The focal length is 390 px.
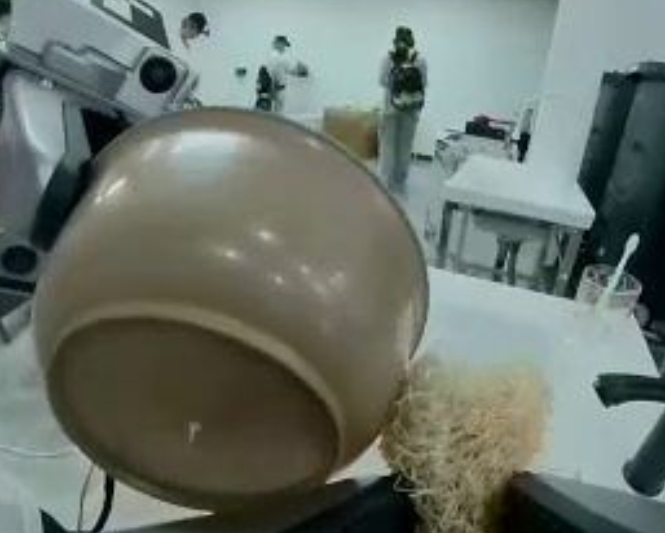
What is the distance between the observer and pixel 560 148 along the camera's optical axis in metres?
1.60

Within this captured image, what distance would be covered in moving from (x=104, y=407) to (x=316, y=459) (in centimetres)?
4.6

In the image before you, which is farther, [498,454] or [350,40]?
[350,40]

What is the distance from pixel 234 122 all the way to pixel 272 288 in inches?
1.60

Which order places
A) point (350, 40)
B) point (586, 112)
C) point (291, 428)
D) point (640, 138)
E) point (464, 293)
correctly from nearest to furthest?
1. point (291, 428)
2. point (464, 293)
3. point (640, 138)
4. point (586, 112)
5. point (350, 40)

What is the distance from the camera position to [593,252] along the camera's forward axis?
145.5cm

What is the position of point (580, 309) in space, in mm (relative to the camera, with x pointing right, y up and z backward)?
(376, -66, -515)

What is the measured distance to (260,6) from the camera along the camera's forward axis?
504.8 cm

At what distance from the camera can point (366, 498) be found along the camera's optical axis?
0.280 ft

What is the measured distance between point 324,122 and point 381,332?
17.552ft

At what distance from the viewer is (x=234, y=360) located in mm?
71

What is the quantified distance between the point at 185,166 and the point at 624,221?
1604 millimetres

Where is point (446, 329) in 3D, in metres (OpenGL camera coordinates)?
(0.159, -0.091, -0.537)

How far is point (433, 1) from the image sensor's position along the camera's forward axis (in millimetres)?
4203

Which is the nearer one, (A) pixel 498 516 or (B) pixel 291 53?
(A) pixel 498 516

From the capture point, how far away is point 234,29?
5339 mm

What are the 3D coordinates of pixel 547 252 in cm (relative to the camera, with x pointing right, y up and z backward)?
(108.3, 8.3, -179.0)

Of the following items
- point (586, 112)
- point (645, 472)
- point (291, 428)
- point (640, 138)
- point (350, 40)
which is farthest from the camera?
point (350, 40)

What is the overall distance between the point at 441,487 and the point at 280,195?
0.08 metres

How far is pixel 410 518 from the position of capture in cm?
9.2

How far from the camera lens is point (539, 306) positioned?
56.6 centimetres

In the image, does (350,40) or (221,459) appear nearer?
(221,459)

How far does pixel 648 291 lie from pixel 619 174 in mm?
531
